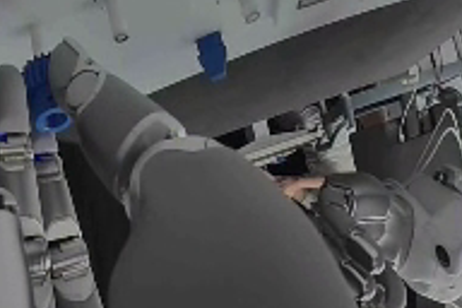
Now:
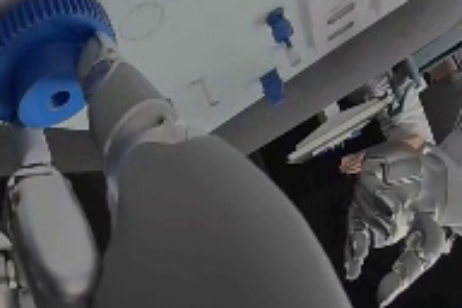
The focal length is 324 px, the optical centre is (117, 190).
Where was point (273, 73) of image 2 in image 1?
[215, 36]
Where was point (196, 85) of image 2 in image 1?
[99, 5]
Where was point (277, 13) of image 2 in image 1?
out of view
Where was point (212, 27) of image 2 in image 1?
out of view
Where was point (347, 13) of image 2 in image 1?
out of view
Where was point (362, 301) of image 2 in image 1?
out of view
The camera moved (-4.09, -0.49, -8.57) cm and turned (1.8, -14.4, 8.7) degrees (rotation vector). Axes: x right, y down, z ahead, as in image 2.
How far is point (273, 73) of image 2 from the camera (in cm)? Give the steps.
In image 1: (215, 36)
Lens distortion: too large to triangulate
Depth ≈ 27.4 cm
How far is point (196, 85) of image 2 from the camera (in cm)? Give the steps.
In image 1: (99, 5)
Lens distortion: too large to triangulate
Depth ≈ 23.9 cm
